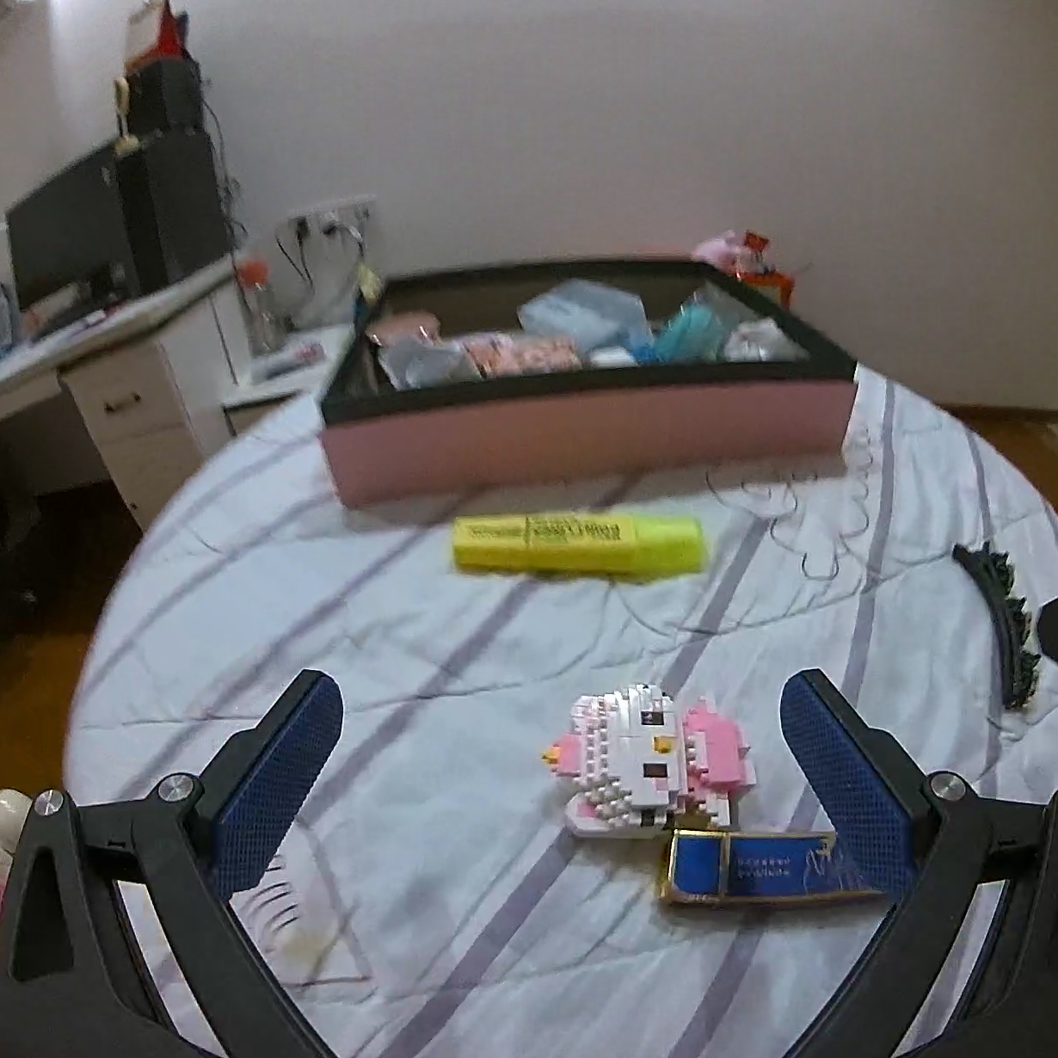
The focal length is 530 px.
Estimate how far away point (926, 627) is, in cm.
17.7
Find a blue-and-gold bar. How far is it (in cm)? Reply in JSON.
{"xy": [768, 867], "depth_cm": 10.8}
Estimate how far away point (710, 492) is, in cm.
25.2
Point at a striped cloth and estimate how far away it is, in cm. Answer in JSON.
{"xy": [415, 643], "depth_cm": 18.6}
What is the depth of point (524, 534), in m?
0.215
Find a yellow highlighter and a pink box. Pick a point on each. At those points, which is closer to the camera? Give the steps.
Yellow highlighter: at (579, 544), depth ≈ 20.9 cm
Pink box: at (587, 437), depth ≈ 25.2 cm
Depths: 20.9 < 25.2
Closer: yellow highlighter
